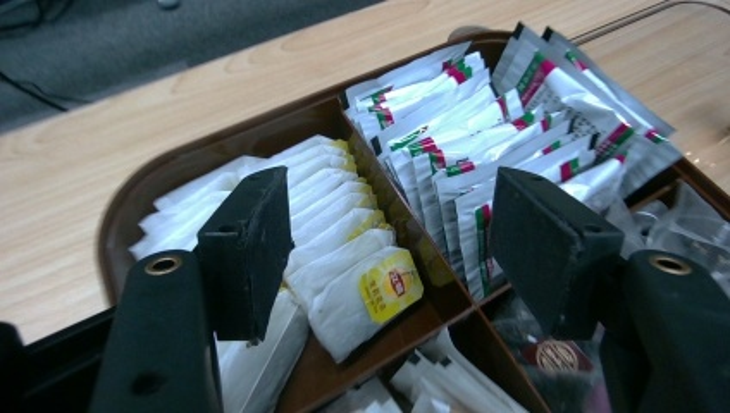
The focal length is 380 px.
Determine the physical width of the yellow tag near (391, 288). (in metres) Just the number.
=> 0.031
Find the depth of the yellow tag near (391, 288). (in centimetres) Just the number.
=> 18.3
